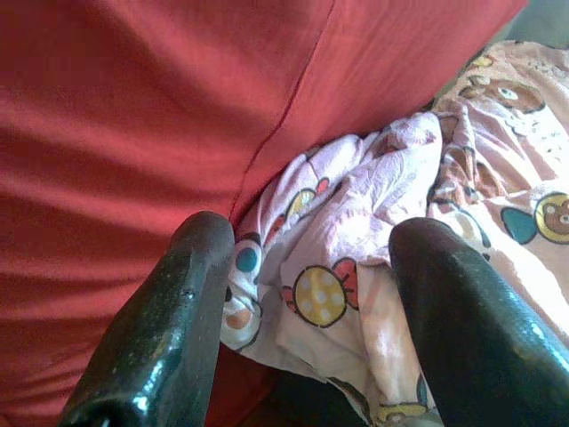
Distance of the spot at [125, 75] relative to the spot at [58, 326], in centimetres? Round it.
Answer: 20 cm
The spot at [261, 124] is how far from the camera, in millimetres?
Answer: 264 mm
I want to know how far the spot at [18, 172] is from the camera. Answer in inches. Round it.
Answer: 6 in
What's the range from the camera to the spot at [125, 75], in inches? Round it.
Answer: 6 in
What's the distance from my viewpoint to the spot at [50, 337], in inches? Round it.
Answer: 10 in
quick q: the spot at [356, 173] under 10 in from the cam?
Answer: no
